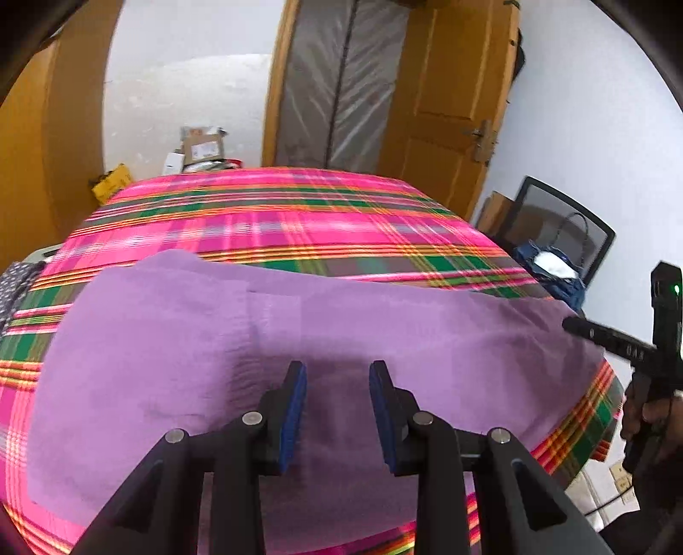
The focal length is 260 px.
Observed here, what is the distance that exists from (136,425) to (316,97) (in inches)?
72.48

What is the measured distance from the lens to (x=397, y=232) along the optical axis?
1.220ft

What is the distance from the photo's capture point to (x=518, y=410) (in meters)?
0.15

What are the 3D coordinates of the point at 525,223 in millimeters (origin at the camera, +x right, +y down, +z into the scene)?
(711, -283, 774)

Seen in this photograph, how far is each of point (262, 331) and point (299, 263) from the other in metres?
0.12

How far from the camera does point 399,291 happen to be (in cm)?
22.4

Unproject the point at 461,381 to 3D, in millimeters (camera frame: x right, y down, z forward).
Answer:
(91, 61, 171)

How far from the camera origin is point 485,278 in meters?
0.31

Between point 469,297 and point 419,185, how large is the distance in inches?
47.80

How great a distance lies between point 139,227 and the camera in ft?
0.94

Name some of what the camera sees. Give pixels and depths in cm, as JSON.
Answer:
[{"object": "purple garment", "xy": [325, 342], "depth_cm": 17.2}, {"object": "pink plaid cover", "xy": [273, 213], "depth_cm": 36.1}]

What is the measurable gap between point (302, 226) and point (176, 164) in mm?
1120

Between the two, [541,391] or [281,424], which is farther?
[541,391]

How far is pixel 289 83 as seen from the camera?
119.8 centimetres

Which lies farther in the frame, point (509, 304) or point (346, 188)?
point (346, 188)

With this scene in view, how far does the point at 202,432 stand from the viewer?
106mm

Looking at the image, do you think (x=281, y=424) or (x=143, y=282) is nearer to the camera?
(x=281, y=424)

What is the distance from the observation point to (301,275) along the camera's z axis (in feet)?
0.69
